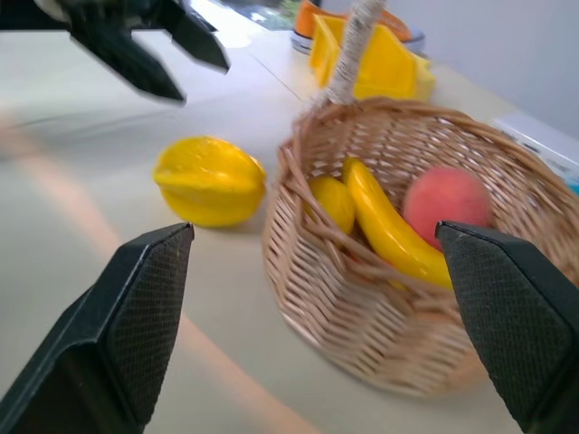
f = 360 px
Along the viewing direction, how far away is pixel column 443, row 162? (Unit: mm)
307 millimeters.
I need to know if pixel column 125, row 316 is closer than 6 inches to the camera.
Yep
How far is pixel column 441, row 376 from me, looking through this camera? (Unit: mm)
The camera is 199 millimeters from pixel column 441, row 376.
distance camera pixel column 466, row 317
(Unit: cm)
8.7 centimeters.
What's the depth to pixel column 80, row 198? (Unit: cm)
It's roughly 29.1 centimeters from the lens.
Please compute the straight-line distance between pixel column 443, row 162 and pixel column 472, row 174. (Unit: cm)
It comes to 2.6 centimeters.
